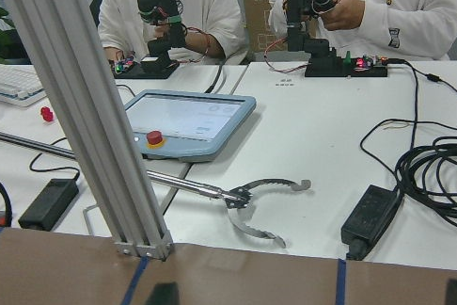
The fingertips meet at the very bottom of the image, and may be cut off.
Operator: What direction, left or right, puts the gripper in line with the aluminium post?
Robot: left
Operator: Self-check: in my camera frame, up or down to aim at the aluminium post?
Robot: up
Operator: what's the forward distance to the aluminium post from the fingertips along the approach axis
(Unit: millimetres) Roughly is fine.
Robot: 260mm
